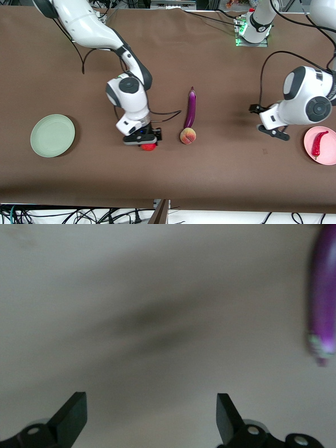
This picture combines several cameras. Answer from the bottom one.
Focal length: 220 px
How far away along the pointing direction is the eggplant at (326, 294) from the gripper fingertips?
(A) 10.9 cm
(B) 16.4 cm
(B) 16.4 cm
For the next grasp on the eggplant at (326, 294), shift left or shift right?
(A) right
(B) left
(A) right
